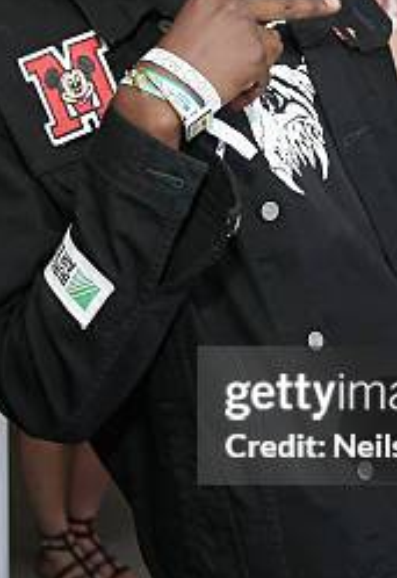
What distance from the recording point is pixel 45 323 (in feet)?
3.79

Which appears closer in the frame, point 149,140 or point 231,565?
point 149,140

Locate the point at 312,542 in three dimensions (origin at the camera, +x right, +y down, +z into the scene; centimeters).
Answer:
(11, 23, 133)

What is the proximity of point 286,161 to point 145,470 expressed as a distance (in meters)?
0.33

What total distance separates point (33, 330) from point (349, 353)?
340mm

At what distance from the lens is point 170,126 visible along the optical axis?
1118 millimetres

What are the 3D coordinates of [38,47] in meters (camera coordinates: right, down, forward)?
(-0.14, -0.21, 1.26)

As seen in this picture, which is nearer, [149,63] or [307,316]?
[149,63]

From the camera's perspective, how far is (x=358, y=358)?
54.1 inches

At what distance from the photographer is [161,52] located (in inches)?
44.2

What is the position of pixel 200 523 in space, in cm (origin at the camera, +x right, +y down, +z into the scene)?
(0, 22, 135)

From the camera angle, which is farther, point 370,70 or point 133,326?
point 370,70

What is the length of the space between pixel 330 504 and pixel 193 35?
0.47 m

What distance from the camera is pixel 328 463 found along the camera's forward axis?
136 centimetres

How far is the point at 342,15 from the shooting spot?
143 centimetres

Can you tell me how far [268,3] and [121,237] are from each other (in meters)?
0.23

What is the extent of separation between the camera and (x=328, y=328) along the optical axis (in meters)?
1.34

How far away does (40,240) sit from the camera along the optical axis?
1.23 metres

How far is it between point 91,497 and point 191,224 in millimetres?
2359

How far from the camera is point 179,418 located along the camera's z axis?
4.33 ft

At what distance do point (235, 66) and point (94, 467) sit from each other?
2.38 metres
